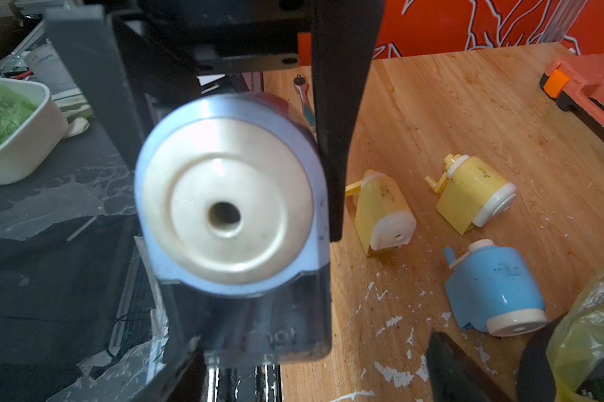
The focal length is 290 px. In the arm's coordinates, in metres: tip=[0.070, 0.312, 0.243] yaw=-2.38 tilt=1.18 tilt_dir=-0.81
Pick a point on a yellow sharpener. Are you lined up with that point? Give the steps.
Yellow sharpener: at (385, 220)
Going straight down, the gripper lands at: (317, 350)
Offset right in the picture ≈ 0.071 m
Offset up in the picture ≈ 0.150 m
Picture right, in the arm's axes = (cos(yaw), sin(yaw)) = (cos(-2.38), sin(-2.38)) = (-0.724, -0.690)
Picture up, in the arm's axes = (-sin(yaw), cos(yaw)) = (0.690, -0.724)
Move = offset right × picture right + offset up × picture up = 0.071 × (-0.724, -0.690) + 0.150 × (0.690, -0.724) = (0.052, -0.158) m
Goal = tip + move = (0.070, 0.312) + (0.052, -0.158) = (0.122, 0.154) m
Length of the move = √(0.052² + (-0.158)²) = 0.166 m
Lined up (within 0.02 m)? 0.166 ≥ 0.02, so no
